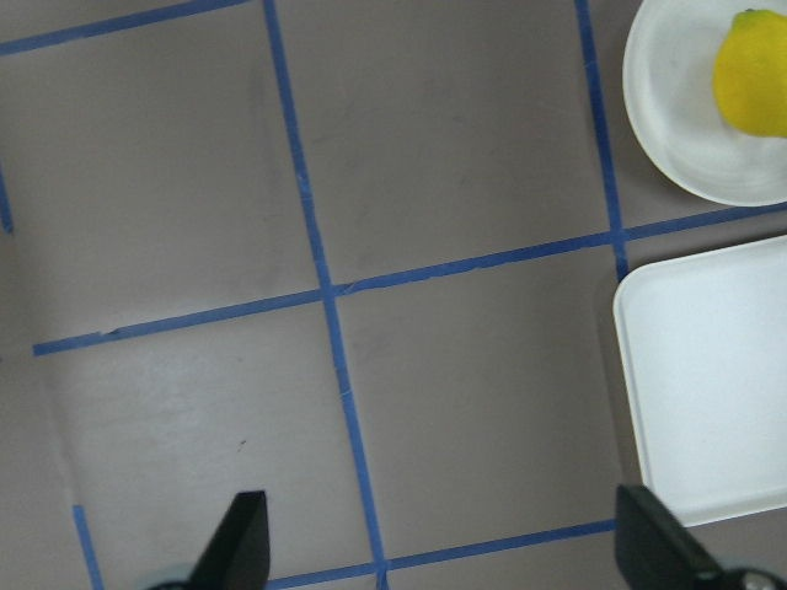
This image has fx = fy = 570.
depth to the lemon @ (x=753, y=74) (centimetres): 38.5
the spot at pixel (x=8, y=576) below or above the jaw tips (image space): below
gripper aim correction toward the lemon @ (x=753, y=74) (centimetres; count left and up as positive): [-22.9, 18.1]
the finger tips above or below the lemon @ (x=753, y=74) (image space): below
